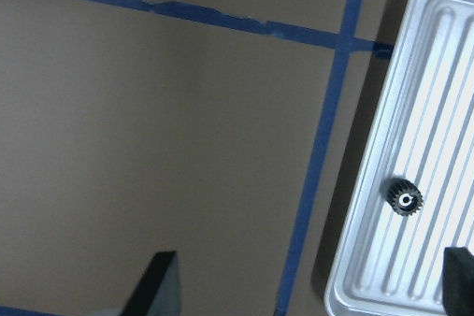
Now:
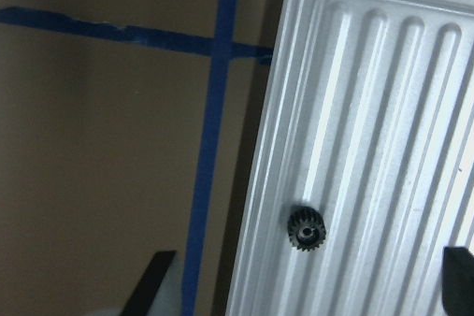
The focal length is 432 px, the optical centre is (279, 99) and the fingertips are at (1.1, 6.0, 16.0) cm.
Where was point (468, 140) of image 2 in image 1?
out of view
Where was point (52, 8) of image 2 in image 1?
[206, 4]
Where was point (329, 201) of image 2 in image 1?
[423, 175]
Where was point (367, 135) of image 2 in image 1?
[460, 119]
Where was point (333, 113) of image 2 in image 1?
[433, 100]
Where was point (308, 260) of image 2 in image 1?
[405, 224]
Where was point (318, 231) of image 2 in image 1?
[416, 199]
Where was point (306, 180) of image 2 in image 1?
[405, 157]
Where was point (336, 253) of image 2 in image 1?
[425, 220]
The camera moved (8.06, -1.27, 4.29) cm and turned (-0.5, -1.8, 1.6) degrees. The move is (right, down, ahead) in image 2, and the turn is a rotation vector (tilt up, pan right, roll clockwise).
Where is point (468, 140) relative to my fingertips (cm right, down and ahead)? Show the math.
Match in image 1: out of view, so can't triangulate
Depth by eye: about 24.2 cm
Right of the camera = (x - centre x) * depth / focal length = (468 - 279) * 24.2 / 432 = 10.6 cm
Down from the camera = (y - centre y) * depth / focal length = (140 - 99) * 24.2 / 432 = 2.3 cm
Offset = (right, down, depth) - fingertips = (10.6, 2.3, 24.2) - (1.1, 6.0, 16.0) = (9.5, -3.7, 8.2) cm
Between the fingers? no
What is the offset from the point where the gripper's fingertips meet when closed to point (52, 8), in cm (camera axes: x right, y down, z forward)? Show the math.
Match in image 1: (206, 4)
Lens distortion: small
With the camera's turn undone = (206, 4) rotated by (0.5, 1.8, -1.6) degrees = (217, 2)
Shift in x = 217 - 52 = 165 px
Pixels from centre = 217 - 279 = -62 px
Depth = (focal length * move right - pixels from centre * move ahead) / shift = (432 * 8.06 - (-62) * 4.29) / 165 = (3481.92 - (-265.98)) / 165 = 3747.9 / 165 = 22.7 cm
Right of the camera = (x - centre x) * depth / focal length = (52 - 279) * 22.7 / 432 = -11.9 cm
Down from the camera = (y - centre y) * depth / focal length = (8 - 99) * 22.7 / 432 = -4.8 cm
Offset = (right, down, depth) - fingertips = (-11.9, -4.8, 22.7) - (1.1, 6.0, 16.0) = (-13.0, -10.8, 6.7) cm
Between the fingers? no
